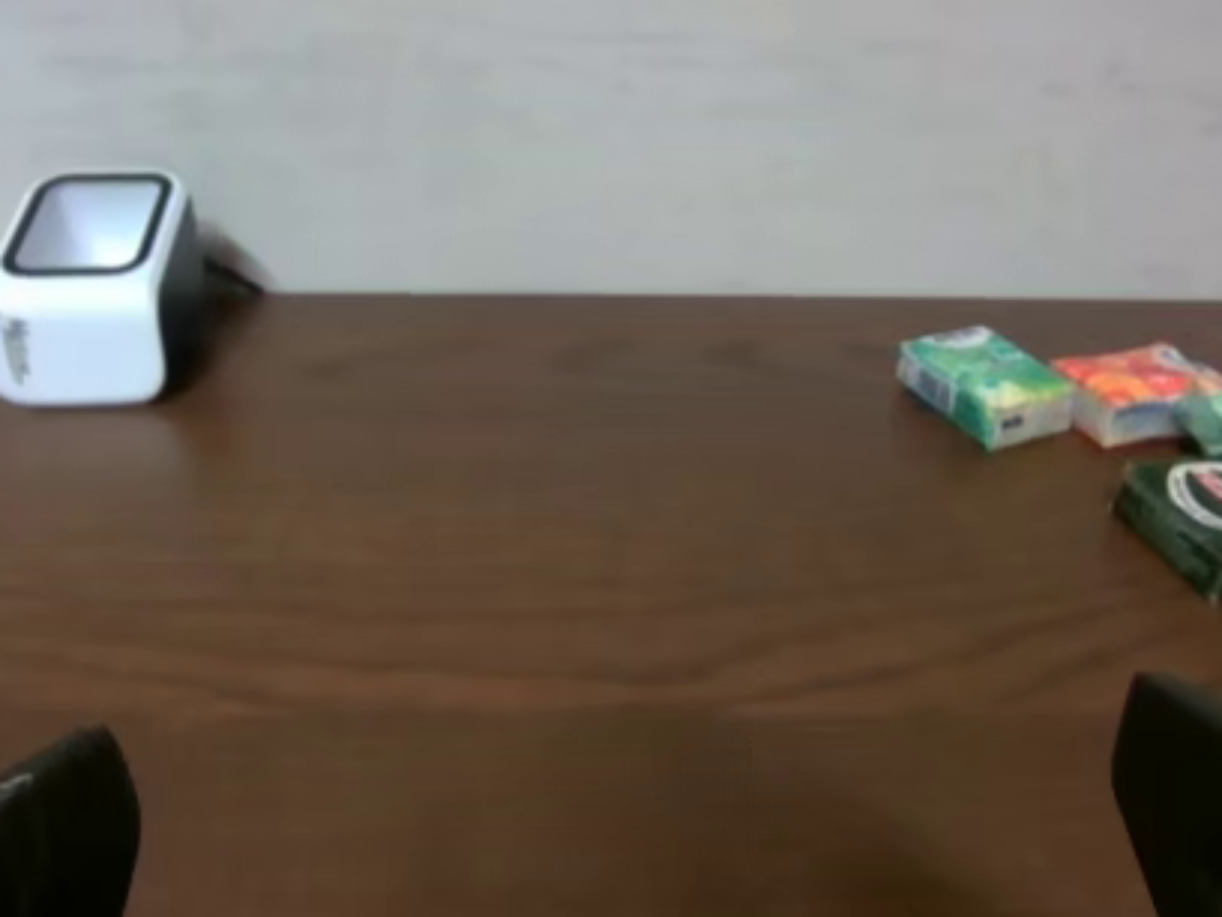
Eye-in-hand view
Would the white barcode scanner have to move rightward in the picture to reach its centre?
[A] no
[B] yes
B
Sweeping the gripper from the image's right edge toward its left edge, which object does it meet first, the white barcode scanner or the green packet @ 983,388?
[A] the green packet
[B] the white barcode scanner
A
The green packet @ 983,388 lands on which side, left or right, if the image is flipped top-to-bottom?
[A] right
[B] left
A
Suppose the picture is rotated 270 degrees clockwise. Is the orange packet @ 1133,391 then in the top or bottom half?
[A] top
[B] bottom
A
